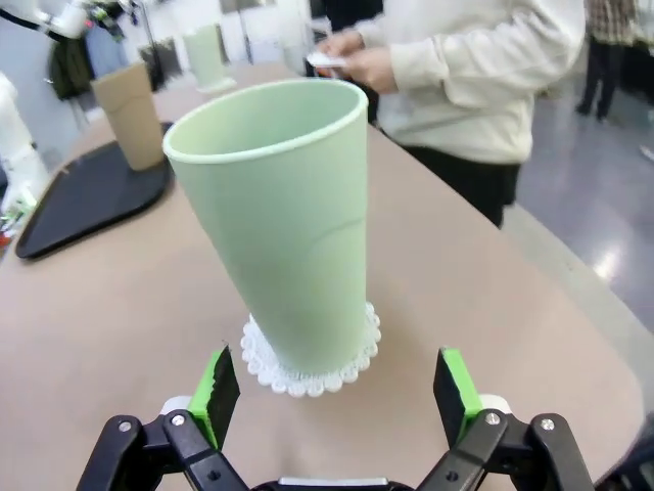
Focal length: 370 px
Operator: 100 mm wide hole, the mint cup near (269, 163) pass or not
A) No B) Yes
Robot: B
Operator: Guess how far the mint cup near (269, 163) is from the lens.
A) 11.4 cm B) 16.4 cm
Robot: A
